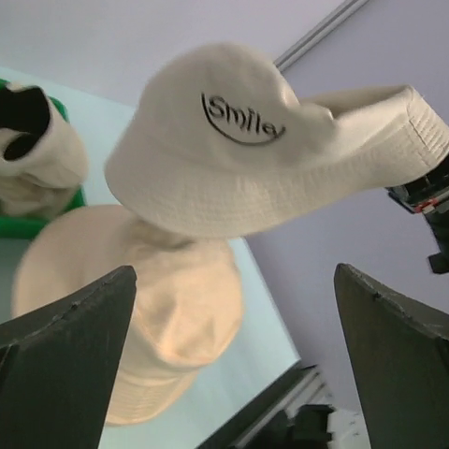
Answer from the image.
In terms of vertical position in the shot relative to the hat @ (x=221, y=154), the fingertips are further down.
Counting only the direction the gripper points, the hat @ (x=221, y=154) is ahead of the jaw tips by 4.8 inches.
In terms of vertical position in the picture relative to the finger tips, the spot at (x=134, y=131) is further up.
